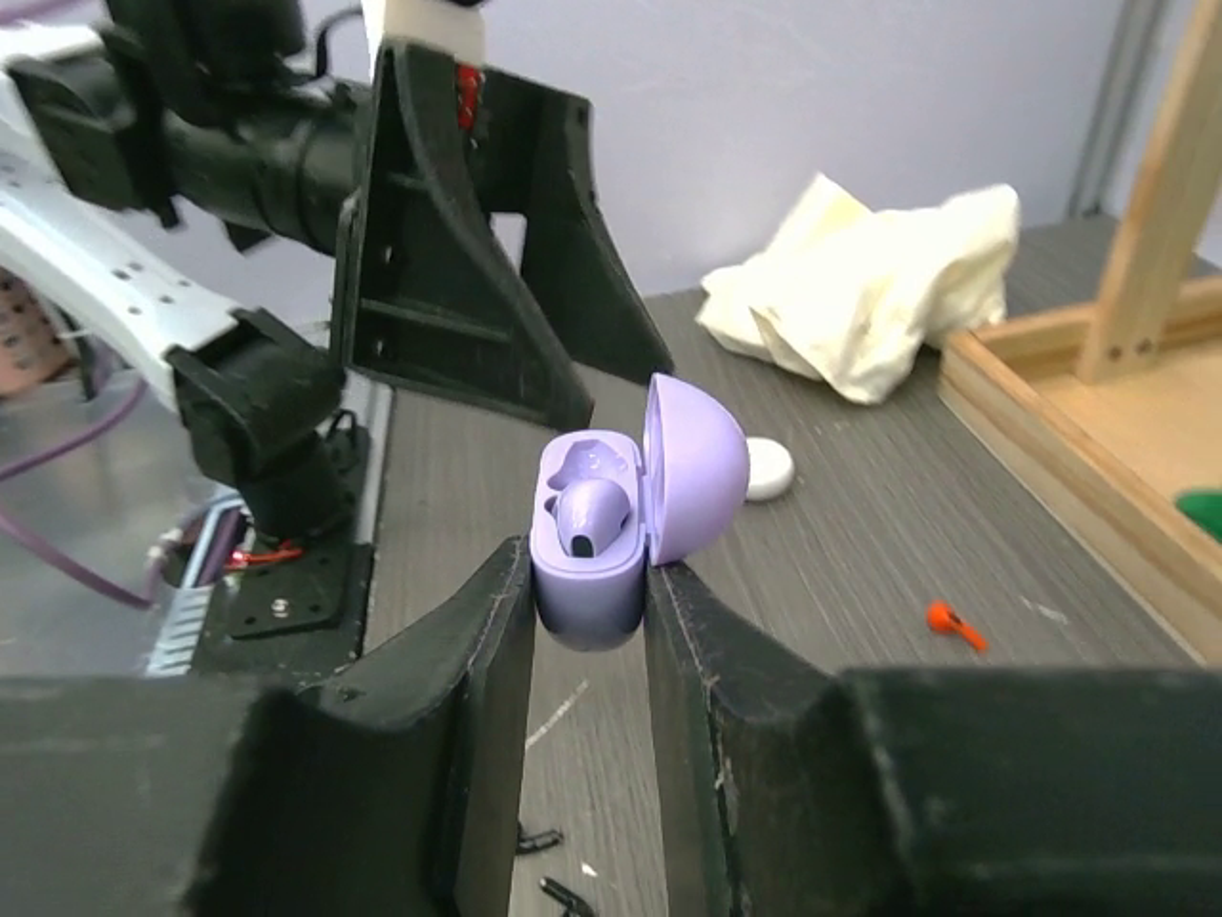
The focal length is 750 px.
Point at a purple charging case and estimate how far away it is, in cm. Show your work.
Location: (680, 482)
Edges: (536, 599), (714, 399)
Apparent size = √((714 − 536)² + (599 − 399)²) = 268 px
True size ≈ 4.7 cm
Depth = focal length × true size ÷ apparent size = 750 × 4.7 ÷ 268 = 13.2 cm
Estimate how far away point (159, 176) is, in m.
0.300
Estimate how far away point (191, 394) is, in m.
0.408
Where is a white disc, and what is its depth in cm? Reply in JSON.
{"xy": [770, 457], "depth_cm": 49.0}
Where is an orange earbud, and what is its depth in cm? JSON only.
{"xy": [944, 621], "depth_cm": 38.7}
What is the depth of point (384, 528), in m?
0.514
